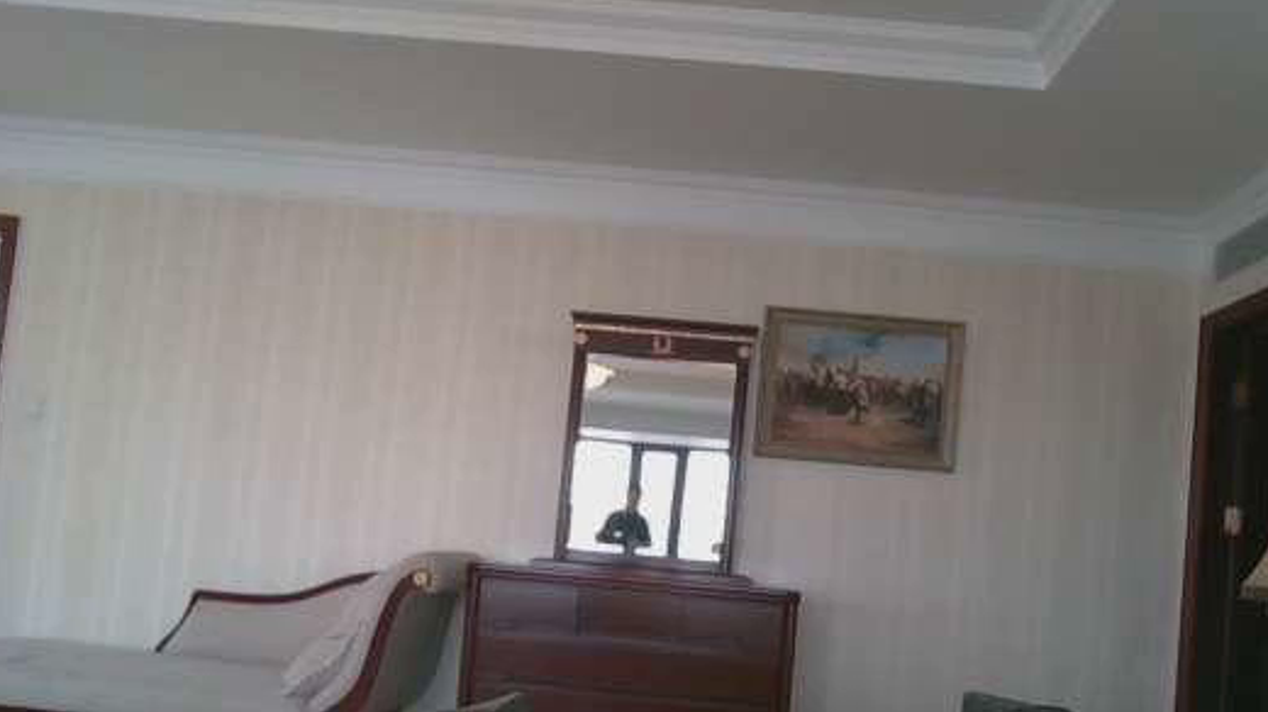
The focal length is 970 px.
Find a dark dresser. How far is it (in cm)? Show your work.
Position in the image: (654, 652)
Endpoints: (464, 649), (790, 667)
Size in the image = √((790 − 464)² + (667 − 649)²) = 326 px
True size ≈ 111.6 cm
Depth = focal length × true size / size in the image = 970 × 111.6 / 326 = 332.1 cm
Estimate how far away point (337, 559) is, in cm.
374.4
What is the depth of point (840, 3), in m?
2.752
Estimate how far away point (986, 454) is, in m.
3.780
